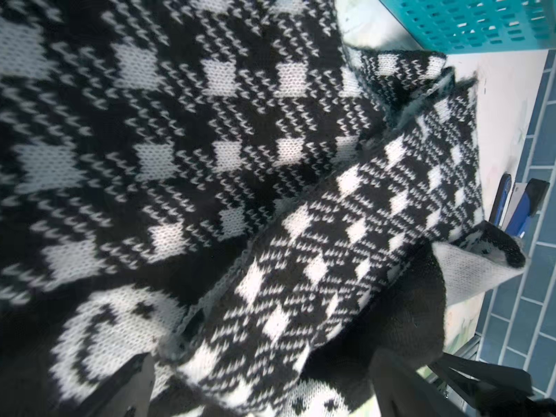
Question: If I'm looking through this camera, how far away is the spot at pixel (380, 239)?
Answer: approx. 7.4 inches

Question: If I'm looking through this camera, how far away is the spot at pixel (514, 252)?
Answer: approx. 10.1 inches

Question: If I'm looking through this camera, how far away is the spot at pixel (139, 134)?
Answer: approx. 4.2 inches

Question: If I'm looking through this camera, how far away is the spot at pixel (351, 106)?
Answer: approx. 6.3 inches

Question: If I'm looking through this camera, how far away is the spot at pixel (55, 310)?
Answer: approx. 3.6 inches

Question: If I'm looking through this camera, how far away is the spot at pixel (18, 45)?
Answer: approx. 3.2 inches

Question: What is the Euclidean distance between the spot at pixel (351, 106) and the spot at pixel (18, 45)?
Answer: approx. 6.3 inches

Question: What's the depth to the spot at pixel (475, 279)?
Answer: approx. 9.8 inches

